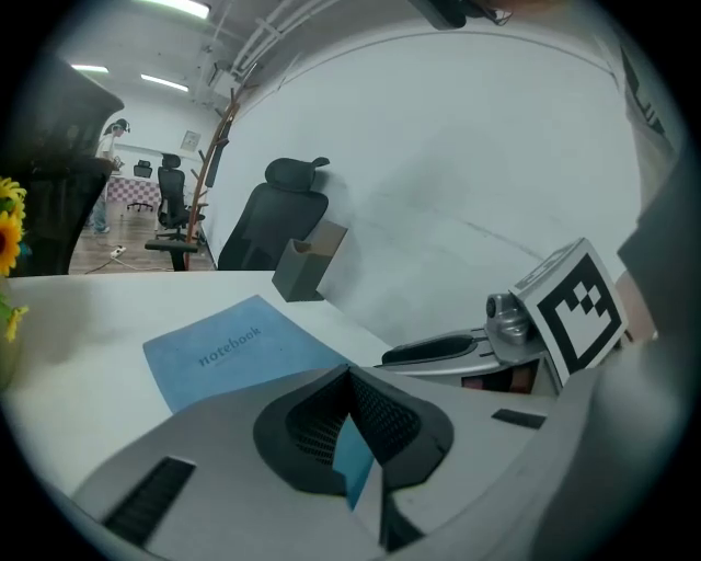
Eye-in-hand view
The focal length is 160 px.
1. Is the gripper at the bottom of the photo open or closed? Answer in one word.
Closed
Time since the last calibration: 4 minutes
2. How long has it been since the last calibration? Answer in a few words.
4 minutes
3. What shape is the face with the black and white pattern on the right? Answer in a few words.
A square
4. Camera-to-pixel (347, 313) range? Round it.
The depth is 23 inches.
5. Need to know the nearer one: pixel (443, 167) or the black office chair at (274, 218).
Pixel (443, 167) is the nearer one.
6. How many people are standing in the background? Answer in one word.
One
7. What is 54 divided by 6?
54 divided by 6 is 9.
